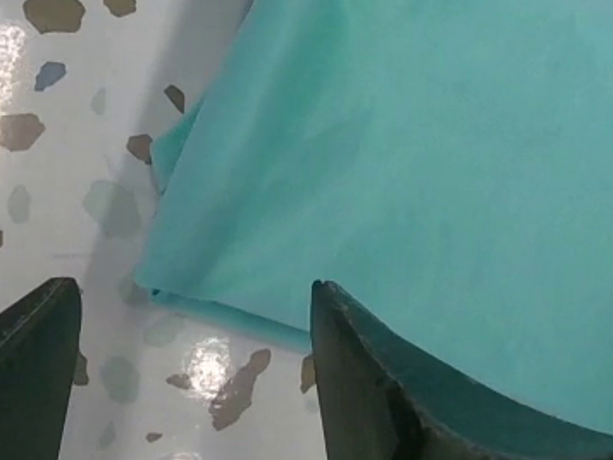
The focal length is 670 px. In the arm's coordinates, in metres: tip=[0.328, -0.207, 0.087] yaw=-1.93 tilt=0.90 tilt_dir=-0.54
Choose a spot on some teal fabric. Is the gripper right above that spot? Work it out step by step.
Teal fabric: pixel (450, 118)
Going straight down, the gripper lands at: (163, 273)
Offset right in the picture ≈ 0.092 m
Offset up in the picture ≈ 0.047 m
Picture right, in the arm's axes = (cos(yaw), sin(yaw)) = (cos(-1.93), sin(-1.93)) = (-0.352, -0.936)
Picture up, in the arm's axes = (-sin(yaw), cos(yaw)) = (0.936, -0.352)
Move = offset right · picture right + offset up · picture up = 0.092 · (-0.352, -0.936) + 0.047 · (0.936, -0.352) = (0.012, -0.103) m
Target = tip + move = (0.328, -0.207) + (0.012, -0.103) = (0.340, -0.310) m
Distance to move = √(0.012² + (-0.103)²) = 0.104 m
Lined up (within 0.02 m)? 0.104 ≥ 0.02, so no
